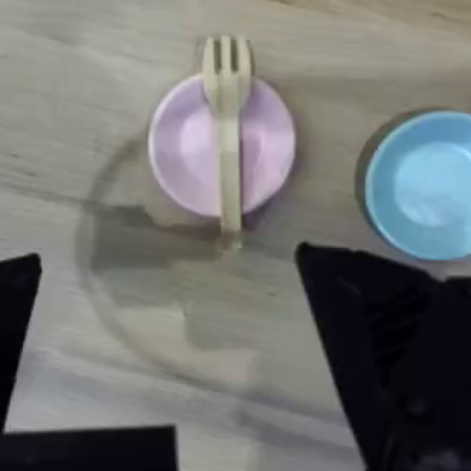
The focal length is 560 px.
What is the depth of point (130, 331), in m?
0.333
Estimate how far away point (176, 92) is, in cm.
30.0
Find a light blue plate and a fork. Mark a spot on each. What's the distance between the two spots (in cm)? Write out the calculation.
Light blue plate: at (441, 184), depth ≈ 29.9 cm
Fork: at (227, 124), depth ≈ 30.4 cm
Gap in the image plane ≈ 11.9 cm
Depth gap = 30.4 - 29.9 = 0.5 cm
Total distance = √(gap in the image plane² + depth gap²) = √(11.9² + 0.5²) = 11.9 cm
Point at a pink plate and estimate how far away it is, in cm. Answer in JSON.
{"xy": [188, 149], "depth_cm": 31.0}
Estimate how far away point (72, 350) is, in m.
0.339
